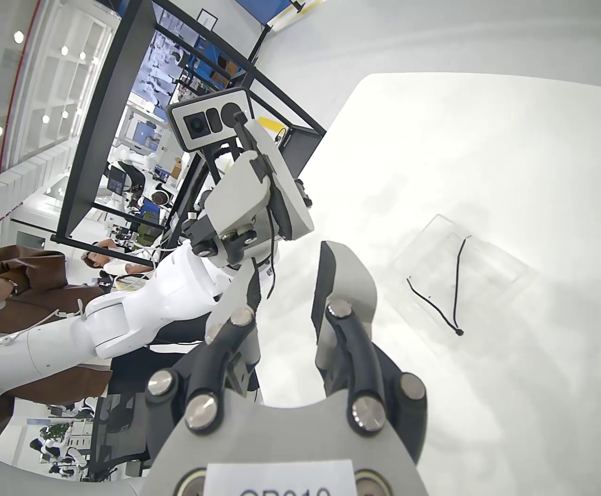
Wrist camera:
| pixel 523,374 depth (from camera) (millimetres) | 171 |
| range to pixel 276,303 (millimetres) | 455 |
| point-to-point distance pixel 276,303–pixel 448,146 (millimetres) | 380 |
